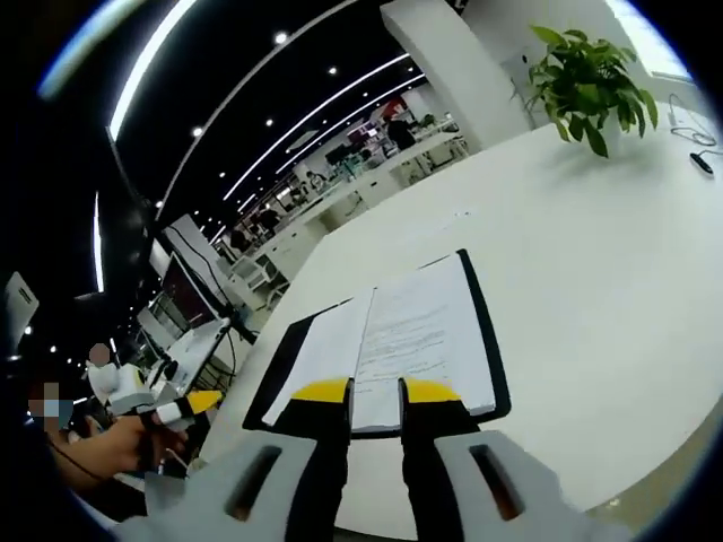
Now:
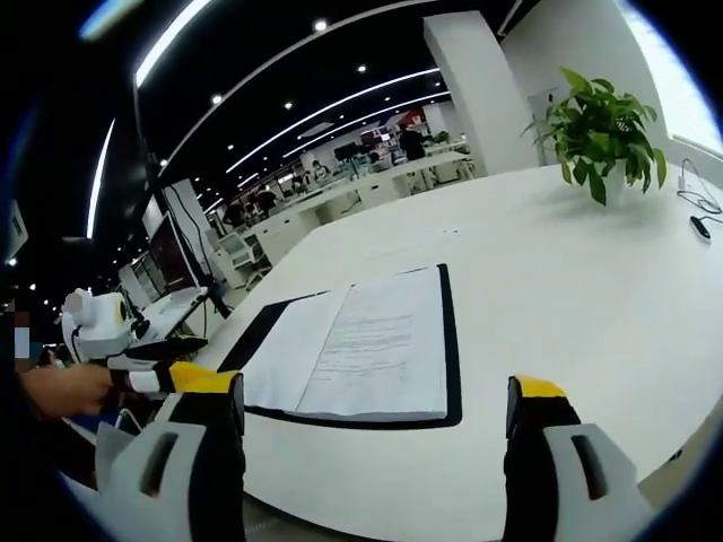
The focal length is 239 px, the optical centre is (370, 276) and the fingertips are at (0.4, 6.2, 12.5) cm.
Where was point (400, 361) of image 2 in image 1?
[439, 360]
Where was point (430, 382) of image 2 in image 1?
[474, 375]
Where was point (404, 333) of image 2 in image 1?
[438, 329]
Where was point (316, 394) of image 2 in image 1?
[360, 407]
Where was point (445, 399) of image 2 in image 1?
[492, 390]
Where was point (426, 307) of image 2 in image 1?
[454, 298]
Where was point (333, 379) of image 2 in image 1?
[375, 390]
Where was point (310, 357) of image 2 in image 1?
[346, 370]
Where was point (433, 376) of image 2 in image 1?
[475, 369]
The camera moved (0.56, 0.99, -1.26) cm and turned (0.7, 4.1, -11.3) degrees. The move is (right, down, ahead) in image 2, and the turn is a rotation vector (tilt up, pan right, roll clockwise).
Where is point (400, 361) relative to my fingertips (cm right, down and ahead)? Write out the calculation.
Same point in image 1: (439, 360)
Lens distortion: too large to triangulate
Depth ~ 28.0 cm
Right of the camera ~ 3.7 cm
Down from the camera ~ 10.5 cm
Offset = (right, down, depth) - fingertips = (3.7, 10.5, 28.0) - (0.4, 6.2, 12.5) = (3.3, 4.3, 15.5) cm
Between the fingers? no
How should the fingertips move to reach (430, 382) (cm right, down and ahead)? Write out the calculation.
Same point in image 1: (474, 375)
Lens distortion: too large to triangulate
Depth ~ 23.6 cm
Right of the camera ~ 6.6 cm
Down from the camera ~ 11.4 cm
Offset = (right, down, depth) - fingertips = (6.6, 11.4, 23.6) - (0.4, 6.2, 12.5) = (6.2, 5.2, 11.1) cm
Between the fingers? no
